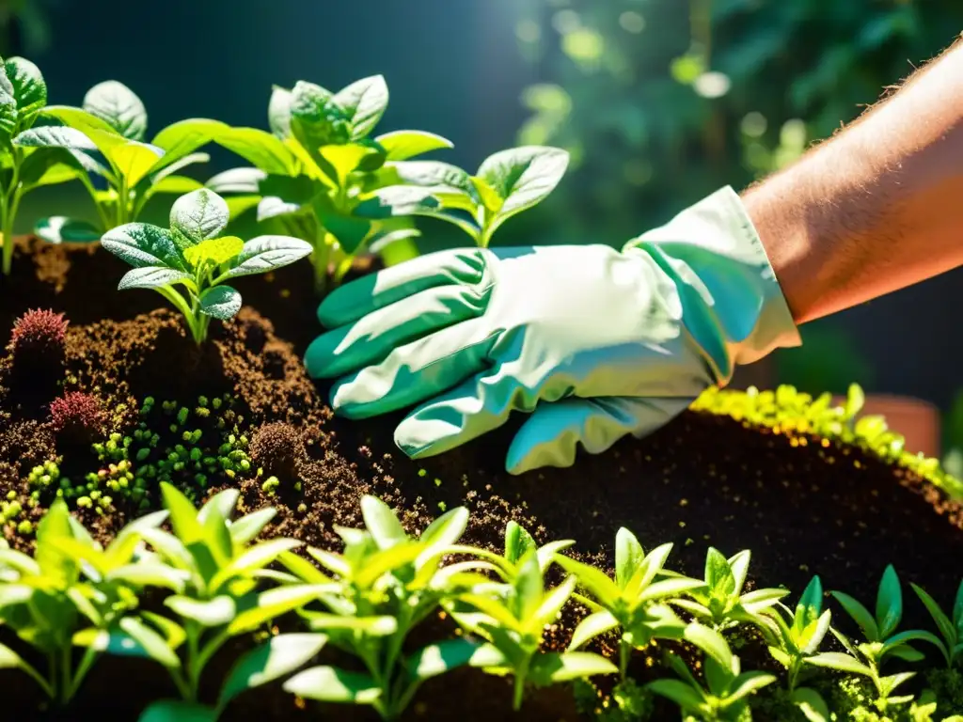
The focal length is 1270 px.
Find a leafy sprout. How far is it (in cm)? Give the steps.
Position in the image: (197, 258)
Edges: (102, 243), (307, 254)
Size in pixels = √((307 - 102)² + (254 - 243)²) = 205 px
Real size ≈ 10.2 cm
Depth = focal length · real size / size in pixels = 1270 · 10.2 / 205 = 63.2 cm
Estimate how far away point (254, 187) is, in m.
0.724
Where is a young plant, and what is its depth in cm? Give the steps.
Position in the image: (324, 169)
Edges: (216, 133), (433, 206)
Size in pixels = √((433 - 216)² + (206 - 133)²) = 229 px
Real size ≈ 12.8 cm
Depth = focal length · real size / size in pixels = 1270 · 12.8 / 229 = 71.0 cm
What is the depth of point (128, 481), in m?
0.589
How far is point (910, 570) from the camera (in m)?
0.679
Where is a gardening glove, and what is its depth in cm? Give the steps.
Position in the image: (556, 337)
Edges: (313, 375), (783, 298)
Size in pixels = √((783 - 313)² + (375 - 298)²) = 476 px
Real size ≈ 25.7 cm
Depth = focal length · real size / size in pixels = 1270 · 25.7 / 476 = 68.6 cm
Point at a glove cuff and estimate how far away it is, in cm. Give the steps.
Position in the image: (723, 280)
Edges: (686, 209), (760, 357)
Size in pixels = √((760 - 686)² + (357 - 209)²) = 165 px
Real size ≈ 9.2 cm
Depth = focal length · real size / size in pixels = 1270 · 9.2 / 165 = 70.8 cm
